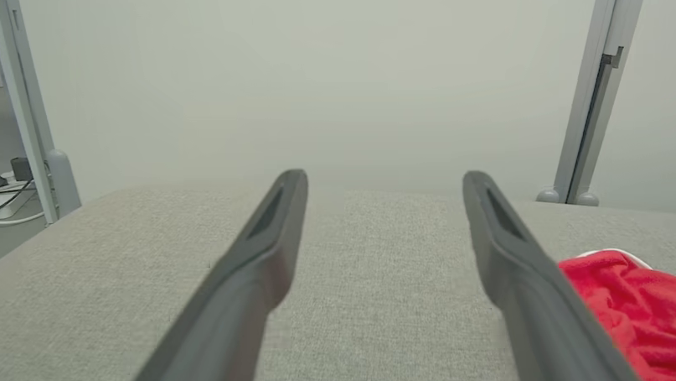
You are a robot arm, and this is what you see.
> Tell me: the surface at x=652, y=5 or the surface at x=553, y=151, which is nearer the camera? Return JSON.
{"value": "surface at x=652, y=5"}
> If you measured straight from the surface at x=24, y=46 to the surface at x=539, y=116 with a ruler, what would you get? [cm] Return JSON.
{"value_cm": 95.2}
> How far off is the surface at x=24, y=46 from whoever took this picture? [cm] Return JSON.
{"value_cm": 81.5}
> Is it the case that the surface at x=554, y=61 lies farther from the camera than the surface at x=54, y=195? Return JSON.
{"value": false}
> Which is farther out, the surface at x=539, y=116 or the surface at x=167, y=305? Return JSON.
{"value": "surface at x=539, y=116"}
